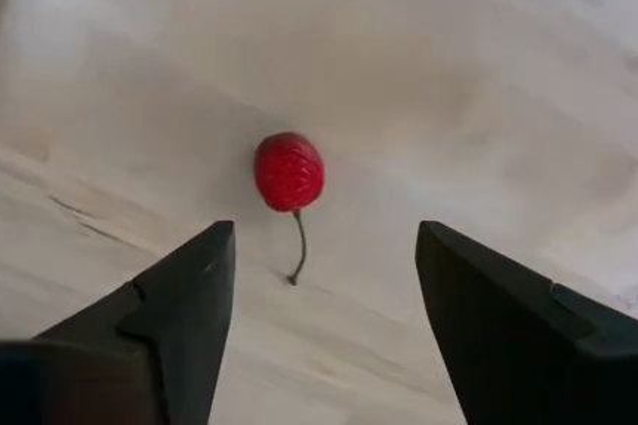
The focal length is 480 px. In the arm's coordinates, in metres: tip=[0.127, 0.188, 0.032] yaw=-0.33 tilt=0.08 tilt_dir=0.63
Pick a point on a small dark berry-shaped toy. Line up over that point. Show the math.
Small dark berry-shaped toy: pixel (290, 168)
Going straight down, the gripper lands at: (321, 194)
Offset right in the picture ≈ -0.009 m
Offset up in the picture ≈ 0.008 m
Picture right, in the arm's axes = (cos(yaw), sin(yaw)) = (cos(-0.33), sin(-0.33)) = (0.946, -0.324)
Picture up, in the arm's axes = (-sin(yaw), cos(yaw)) = (0.324, 0.946)
Move = offset right × picture right + offset up × picture up = -0.009 × (0.946, -0.324) + 0.008 × (0.324, 0.946) = (-0.006, 0.010) m
New position = tip + move = (0.127, 0.188) + (-0.006, 0.010) = (0.121, 0.198) m
Length of the move = √((-0.006)² + 0.010²) = 0.012 m
Lined up already (within 0.02 m)? 0.012 < 0.02, so yes
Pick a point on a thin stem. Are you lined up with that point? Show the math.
Thin stem: pixel (293, 283)
Going straight down, the gripper lands at: (321, 194)
Offset right in the picture ≈ -0.008 m
Offset up in the picture ≈ -0.040 m
Picture right, in the arm's axes = (cos(yaw), sin(yaw)) = (cos(-0.33), sin(-0.33)) = (0.946, -0.324)
Picture up, in the arm's axes = (-sin(yaw), cos(yaw)) = (0.324, 0.946)
Move = offset right × picture right + offset up × picture up = -0.008 × (0.946, -0.324) + (-0.040) × (0.324, 0.946) = (-0.021, -0.035) m
New position = tip + move = (0.127, 0.188) + (-0.021, -0.035) = (0.106, 0.153) m
Length of the move = √((-0.021)² + (-0.035)²) = 0.041 m
Lined up (within 0.02 m)? 0.041 ≥ 0.02, so no
